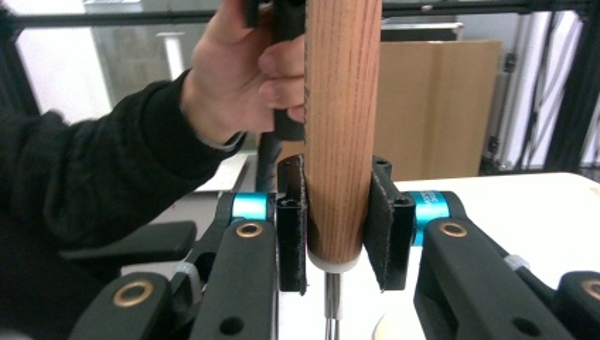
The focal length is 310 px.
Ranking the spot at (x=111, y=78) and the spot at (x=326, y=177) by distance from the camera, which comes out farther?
the spot at (x=111, y=78)

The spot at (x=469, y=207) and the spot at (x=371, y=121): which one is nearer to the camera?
the spot at (x=371, y=121)

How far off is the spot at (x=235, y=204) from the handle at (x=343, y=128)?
3.5 centimetres

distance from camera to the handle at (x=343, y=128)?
8.1 centimetres

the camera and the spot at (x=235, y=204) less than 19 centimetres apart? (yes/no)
yes

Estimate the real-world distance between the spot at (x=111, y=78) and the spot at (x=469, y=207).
223.5 centimetres

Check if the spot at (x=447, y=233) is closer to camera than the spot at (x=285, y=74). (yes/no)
yes

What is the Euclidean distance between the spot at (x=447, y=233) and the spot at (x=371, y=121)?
3.4 centimetres

